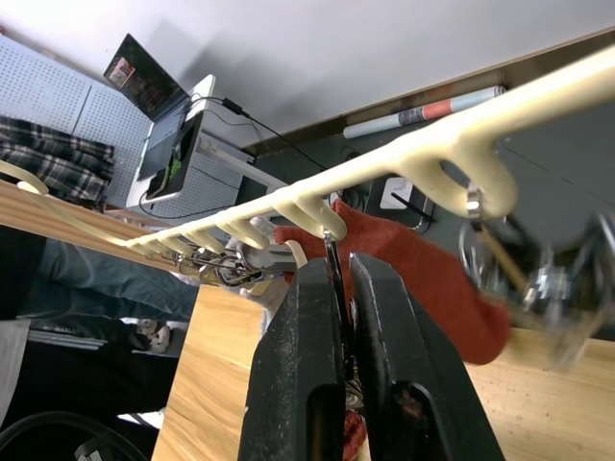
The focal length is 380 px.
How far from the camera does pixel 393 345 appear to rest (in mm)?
65

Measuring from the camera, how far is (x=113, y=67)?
120.6 centimetres

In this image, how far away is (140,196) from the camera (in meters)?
1.26

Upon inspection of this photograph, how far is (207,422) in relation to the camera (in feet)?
1.73

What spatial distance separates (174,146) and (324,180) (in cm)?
113.3

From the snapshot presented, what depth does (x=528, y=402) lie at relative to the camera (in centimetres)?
25.6

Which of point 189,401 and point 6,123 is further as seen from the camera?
point 6,123

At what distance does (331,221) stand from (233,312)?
0.49 metres

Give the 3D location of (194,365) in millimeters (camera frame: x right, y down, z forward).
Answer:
(-180, 218, 595)

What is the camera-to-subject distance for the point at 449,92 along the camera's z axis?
3.726 feet

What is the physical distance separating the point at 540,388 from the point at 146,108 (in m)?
1.40

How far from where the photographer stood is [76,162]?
1430mm

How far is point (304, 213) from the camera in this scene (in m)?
0.10

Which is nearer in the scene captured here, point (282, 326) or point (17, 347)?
point (282, 326)

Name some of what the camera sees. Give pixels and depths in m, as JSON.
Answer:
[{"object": "clip", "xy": [331, 253], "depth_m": 0.090}]

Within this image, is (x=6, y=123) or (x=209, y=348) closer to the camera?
(x=209, y=348)

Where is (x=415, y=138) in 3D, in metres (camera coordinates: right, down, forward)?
(0.021, -0.018, 0.074)
